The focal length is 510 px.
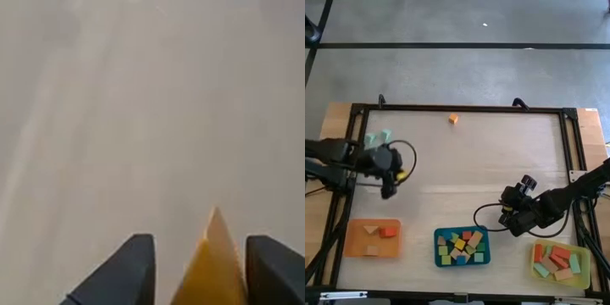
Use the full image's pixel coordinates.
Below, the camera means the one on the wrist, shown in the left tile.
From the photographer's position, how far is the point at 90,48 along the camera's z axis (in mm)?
294

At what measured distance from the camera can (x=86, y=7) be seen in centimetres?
30.2

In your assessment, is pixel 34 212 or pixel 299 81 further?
pixel 299 81

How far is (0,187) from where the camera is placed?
265 mm

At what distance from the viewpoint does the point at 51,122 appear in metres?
0.279

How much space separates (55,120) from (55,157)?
0.068 feet

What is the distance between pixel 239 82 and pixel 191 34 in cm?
4.0

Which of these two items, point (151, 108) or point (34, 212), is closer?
point (34, 212)

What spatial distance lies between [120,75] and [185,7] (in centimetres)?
5.9

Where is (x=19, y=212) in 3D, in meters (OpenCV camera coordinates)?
(-0.069, 0.031, 0.262)

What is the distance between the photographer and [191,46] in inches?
11.83

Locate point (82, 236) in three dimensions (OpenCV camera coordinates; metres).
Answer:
(-0.036, 0.043, 0.261)

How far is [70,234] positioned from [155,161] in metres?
0.060

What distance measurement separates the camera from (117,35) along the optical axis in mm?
298

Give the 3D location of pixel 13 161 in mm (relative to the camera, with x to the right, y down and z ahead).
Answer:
(-74, 5, 270)

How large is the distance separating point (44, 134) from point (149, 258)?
195 mm

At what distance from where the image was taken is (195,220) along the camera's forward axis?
0.883 feet

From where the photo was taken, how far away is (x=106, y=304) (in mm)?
72

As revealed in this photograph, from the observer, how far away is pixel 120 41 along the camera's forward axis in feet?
0.975

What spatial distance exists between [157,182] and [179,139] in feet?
0.089
